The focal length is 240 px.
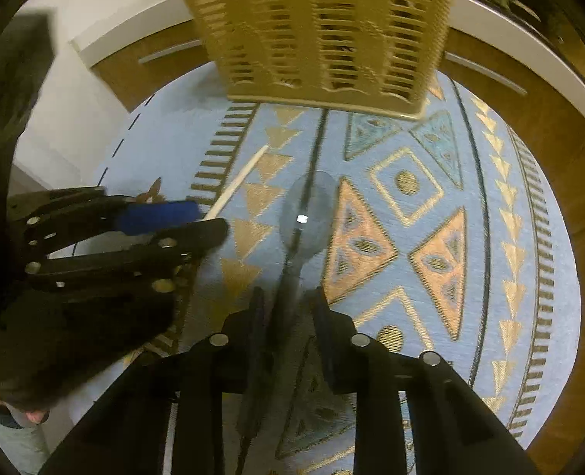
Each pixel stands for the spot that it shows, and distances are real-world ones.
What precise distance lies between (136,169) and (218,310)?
165 mm

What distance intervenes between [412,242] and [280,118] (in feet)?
0.452

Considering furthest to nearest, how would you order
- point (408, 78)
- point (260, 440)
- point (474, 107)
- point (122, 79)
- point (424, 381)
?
point (122, 79)
point (474, 107)
point (408, 78)
point (260, 440)
point (424, 381)

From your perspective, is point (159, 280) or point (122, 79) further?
point (122, 79)

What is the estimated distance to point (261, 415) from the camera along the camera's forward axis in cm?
11.1

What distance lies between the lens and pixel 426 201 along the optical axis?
13.8 centimetres

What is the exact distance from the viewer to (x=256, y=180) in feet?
0.528

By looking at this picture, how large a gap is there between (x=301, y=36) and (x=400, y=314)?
0.610ft

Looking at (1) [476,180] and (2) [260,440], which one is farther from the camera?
(1) [476,180]

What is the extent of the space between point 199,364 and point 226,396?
7.7 cm

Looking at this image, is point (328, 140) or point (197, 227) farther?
point (328, 140)

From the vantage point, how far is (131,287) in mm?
65

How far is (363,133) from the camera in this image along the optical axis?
0.531ft

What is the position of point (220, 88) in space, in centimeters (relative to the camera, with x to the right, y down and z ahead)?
(-7.7, -16.0, 20.9)

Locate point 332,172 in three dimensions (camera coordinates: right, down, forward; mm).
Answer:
(27, -43, 154)

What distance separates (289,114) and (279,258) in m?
0.119

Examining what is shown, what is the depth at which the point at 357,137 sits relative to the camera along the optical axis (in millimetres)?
161

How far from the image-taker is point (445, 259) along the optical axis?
125 millimetres

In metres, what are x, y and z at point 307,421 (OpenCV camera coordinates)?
(0.009, 0.106, 0.107)

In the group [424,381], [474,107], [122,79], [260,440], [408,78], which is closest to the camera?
[424,381]

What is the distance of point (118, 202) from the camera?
108mm

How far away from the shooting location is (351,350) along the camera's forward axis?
0.253ft

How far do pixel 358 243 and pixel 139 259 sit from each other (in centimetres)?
11.4
